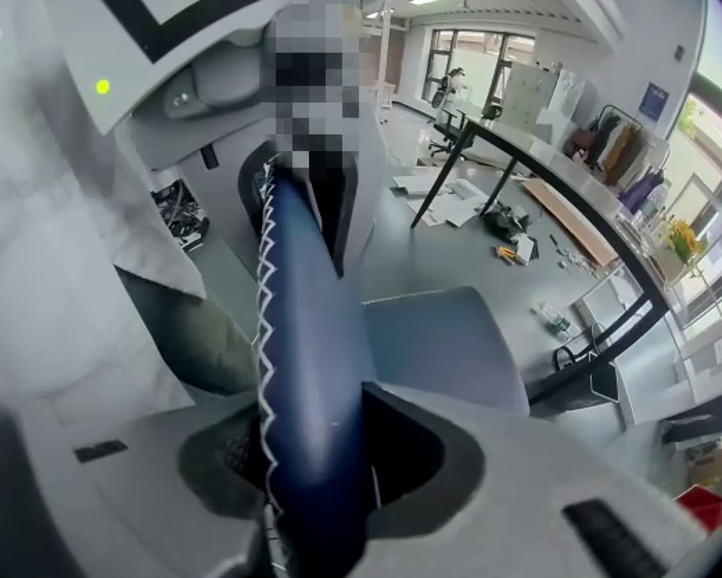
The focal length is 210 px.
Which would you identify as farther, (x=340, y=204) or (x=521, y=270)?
(x=521, y=270)

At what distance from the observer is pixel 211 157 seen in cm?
6.7

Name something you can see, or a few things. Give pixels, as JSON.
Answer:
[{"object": "blue sign", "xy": [652, 101]}]

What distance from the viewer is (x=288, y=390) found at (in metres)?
0.06

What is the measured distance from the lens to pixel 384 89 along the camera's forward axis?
3.23m

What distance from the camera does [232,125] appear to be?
0.06m

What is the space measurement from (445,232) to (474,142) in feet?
9.07

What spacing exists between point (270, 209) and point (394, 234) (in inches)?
50.47

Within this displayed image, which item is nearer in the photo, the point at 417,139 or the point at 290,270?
the point at 290,270

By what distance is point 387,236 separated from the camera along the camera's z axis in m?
1.30

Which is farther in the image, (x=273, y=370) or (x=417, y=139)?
(x=417, y=139)

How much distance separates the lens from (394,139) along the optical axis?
3116 millimetres

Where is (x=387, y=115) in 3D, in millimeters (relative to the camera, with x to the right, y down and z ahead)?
(717, -3916, 3933)

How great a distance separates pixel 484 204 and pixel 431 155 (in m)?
1.94

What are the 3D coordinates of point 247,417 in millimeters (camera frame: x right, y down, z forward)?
(-39, 47, 62)

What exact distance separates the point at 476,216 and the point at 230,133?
6.016 feet

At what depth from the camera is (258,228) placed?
9.9 cm

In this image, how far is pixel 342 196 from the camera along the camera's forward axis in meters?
0.11
